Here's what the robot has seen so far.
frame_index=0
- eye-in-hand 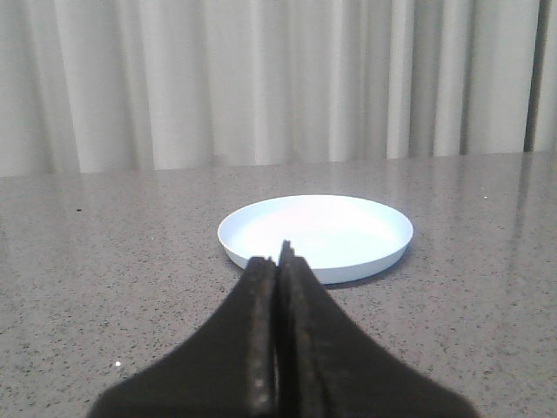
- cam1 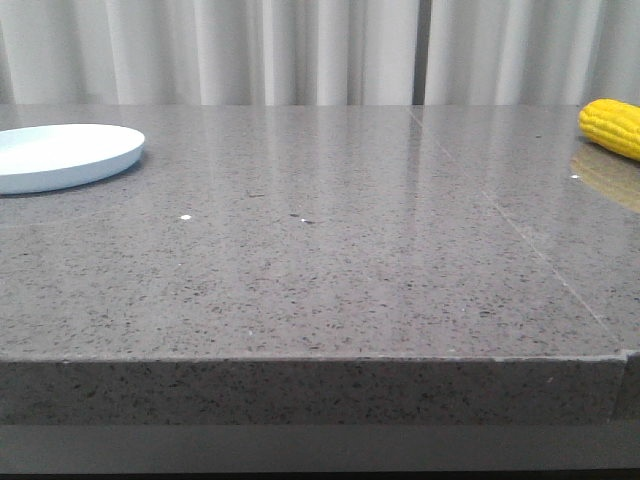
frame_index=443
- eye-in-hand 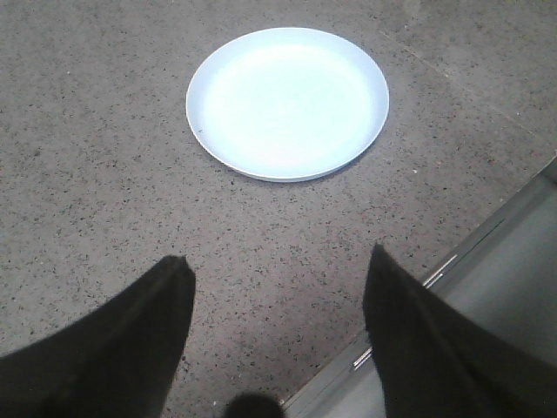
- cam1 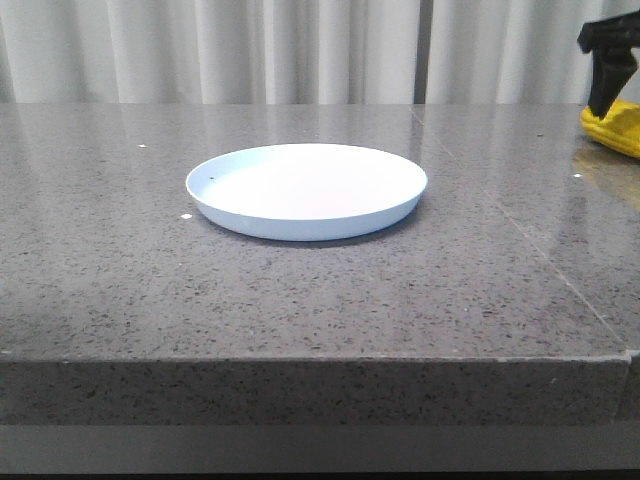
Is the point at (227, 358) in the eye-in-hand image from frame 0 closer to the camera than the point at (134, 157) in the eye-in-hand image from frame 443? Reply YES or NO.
YES.

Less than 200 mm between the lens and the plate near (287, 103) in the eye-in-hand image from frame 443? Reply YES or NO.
NO.

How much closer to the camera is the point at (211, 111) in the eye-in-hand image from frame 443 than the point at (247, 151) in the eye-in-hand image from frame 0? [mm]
371 mm.

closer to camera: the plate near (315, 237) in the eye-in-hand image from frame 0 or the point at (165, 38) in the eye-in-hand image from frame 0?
The plate near (315, 237) in the eye-in-hand image from frame 0.

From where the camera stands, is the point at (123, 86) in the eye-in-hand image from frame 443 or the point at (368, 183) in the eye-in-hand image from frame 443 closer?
The point at (368, 183) in the eye-in-hand image from frame 443.

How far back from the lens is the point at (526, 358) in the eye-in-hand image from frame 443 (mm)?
72 mm.

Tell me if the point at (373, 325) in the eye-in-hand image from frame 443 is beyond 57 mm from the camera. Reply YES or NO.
YES.

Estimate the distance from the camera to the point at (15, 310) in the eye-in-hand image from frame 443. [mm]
314 mm.

